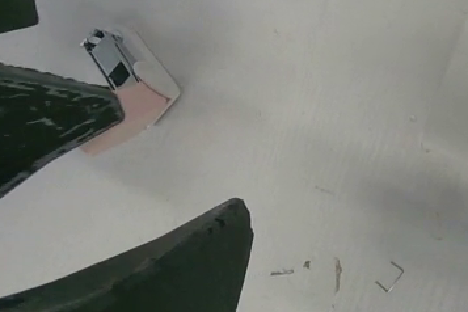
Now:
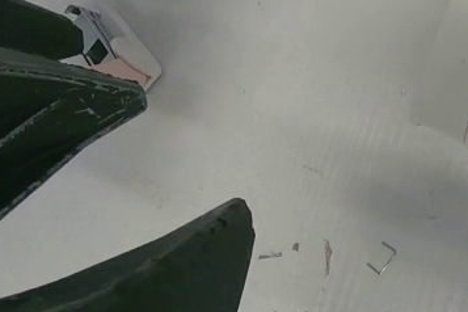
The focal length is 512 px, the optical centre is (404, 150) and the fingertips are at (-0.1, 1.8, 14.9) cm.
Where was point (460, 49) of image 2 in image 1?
out of view
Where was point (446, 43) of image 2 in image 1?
[456, 76]
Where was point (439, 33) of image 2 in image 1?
[450, 66]
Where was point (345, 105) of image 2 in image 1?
[357, 130]
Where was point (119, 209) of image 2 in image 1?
[135, 225]
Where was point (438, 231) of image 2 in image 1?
[444, 251]
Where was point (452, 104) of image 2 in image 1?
[461, 133]
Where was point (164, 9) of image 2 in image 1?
[182, 34]
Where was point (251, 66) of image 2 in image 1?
[266, 90]
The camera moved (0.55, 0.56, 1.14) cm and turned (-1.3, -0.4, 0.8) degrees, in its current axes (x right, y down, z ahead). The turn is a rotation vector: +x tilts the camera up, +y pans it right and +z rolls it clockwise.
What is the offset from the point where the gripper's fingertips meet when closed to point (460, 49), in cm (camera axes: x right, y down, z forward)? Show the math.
Same point in image 1: out of view, so can't triangulate
Depth ≈ 18.3 cm
Right of the camera = (x - centre x) · depth / focal length = (460 - 404) · 18.3 / 512 = 2.0 cm
Down from the camera = (y - centre y) · depth / focal length = (49 - 150) · 18.3 / 512 = -3.6 cm
Offset = (right, down, depth) - fingertips = (2.0, -3.6, 18.3) - (-0.1, 1.8, 14.9) = (2.1, -5.4, 3.4) cm
If I closed now, would that point be between the fingertips? no
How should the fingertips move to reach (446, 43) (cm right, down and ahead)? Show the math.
Same point in image 1: (456, 76)
Lens distortion: small
Corrected for the turn = (456, 76) rotated by (1.3, 0.4, -0.8) degrees = (459, 63)
Parallax in y = 63 - 43 = 20 px
Pixels from centre = 63 - 150 = -87 px
Depth = (focal length · move down - pixels from centre · move ahead) / parallax = (512 · 0.56 - (-87) · 1.14) / 20 = (286.72 - (-99.18)) / 20 = 385.9 / 20 = 19.3 cm
Right of the camera = (x - centre x) · depth / focal length = (446 - 404) · 19.3 / 512 = 1.6 cm
Down from the camera = (y - centre y) · depth / focal length = (43 - 150) · 19.3 / 512 = -4.0 cm
Offset = (right, down, depth) - fingertips = (1.6, -4.0, 19.3) - (-0.1, 1.8, 14.9) = (1.7, -5.8, 4.4) cm
If I closed now, would that point be between the fingertips? no
